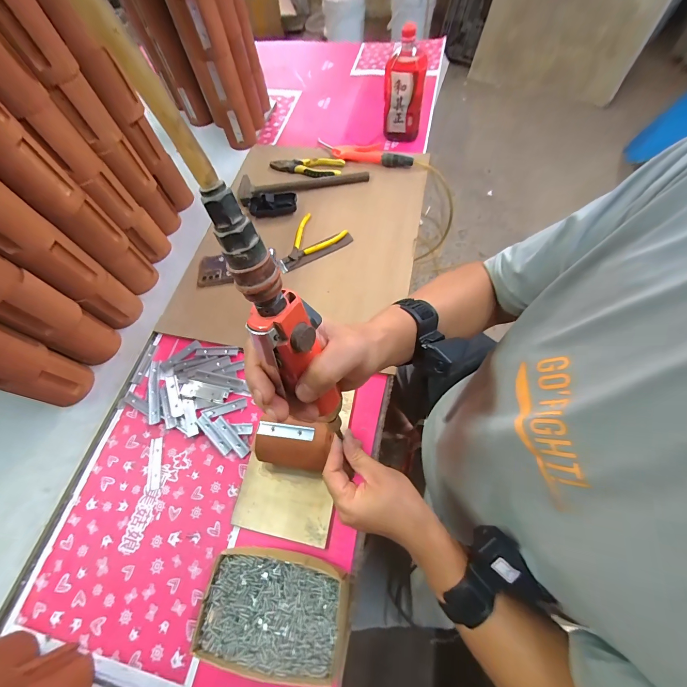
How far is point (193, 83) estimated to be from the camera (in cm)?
75.4

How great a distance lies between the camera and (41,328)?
45.6 cm

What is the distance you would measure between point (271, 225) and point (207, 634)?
69.5 cm

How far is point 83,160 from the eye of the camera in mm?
480

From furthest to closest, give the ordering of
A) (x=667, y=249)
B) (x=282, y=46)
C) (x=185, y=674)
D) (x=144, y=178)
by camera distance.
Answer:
(x=282, y=46)
(x=144, y=178)
(x=185, y=674)
(x=667, y=249)

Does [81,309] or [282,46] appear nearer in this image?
[81,309]

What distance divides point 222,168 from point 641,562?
95.9cm

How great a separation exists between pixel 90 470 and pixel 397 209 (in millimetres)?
755

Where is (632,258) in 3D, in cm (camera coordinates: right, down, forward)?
(22.2, -6.6, 23.4)

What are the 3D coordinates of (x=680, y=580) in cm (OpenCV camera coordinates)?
(19.4, 13.7, 17.5)

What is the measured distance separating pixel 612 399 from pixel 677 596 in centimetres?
11.4

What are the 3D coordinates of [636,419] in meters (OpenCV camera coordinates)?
(0.192, 0.050, 0.200)

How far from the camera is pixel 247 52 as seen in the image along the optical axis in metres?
0.70

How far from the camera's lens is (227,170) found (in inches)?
30.49

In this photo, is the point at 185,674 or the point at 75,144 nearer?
the point at 185,674

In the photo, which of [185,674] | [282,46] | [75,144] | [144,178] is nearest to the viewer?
[185,674]

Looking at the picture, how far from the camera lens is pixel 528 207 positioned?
152.4 centimetres

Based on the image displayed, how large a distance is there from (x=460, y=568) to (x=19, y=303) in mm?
640

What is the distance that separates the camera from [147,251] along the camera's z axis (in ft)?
1.99

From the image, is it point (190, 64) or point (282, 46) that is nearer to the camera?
point (190, 64)

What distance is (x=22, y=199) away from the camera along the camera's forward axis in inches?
16.23

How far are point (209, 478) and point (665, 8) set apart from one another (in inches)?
98.53

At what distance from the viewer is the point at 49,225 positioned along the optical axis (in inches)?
17.26
